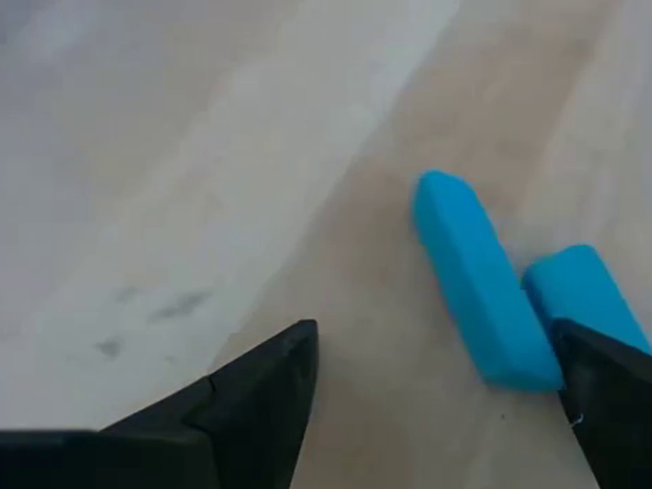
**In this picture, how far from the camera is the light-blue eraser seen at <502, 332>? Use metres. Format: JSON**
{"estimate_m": 0.10}

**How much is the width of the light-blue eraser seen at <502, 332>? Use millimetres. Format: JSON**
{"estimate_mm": 18}

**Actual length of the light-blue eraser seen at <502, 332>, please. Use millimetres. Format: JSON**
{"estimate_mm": 57}

